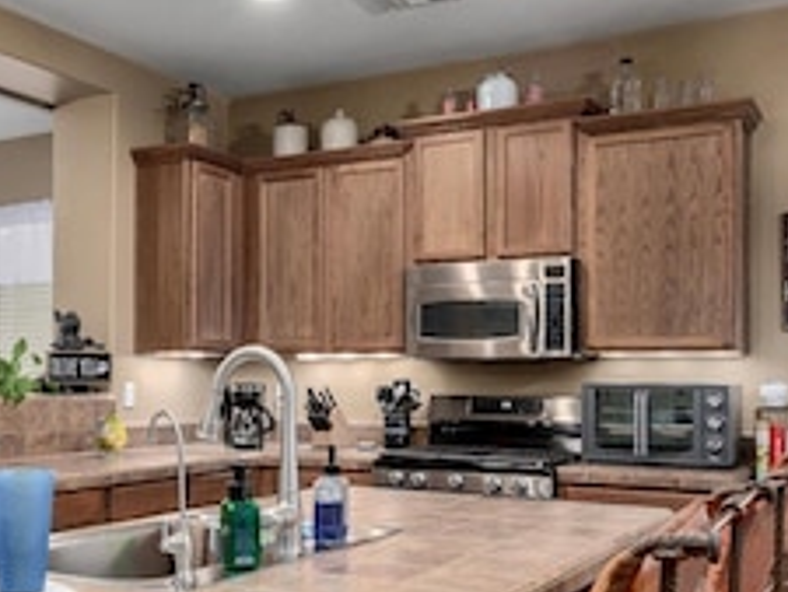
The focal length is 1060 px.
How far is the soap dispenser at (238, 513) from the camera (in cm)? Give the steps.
Edges: (238, 465), (240, 573)
True size ≈ 18.6 cm
Size in the image = sqrt((240 - 238)^2 + (573 - 465)^2) = 108 px
Distance = focal length * true size / size in the image = 1060 * 18.6 / 108 = 182.6 cm
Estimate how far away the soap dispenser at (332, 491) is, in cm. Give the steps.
Edges: (330, 444), (330, 549)
True size ≈ 20.5 cm
Size in the image = 549 - 444 = 105 px
Distance = focal length * true size / size in the image = 1060 * 20.5 / 105 = 207.0 cm
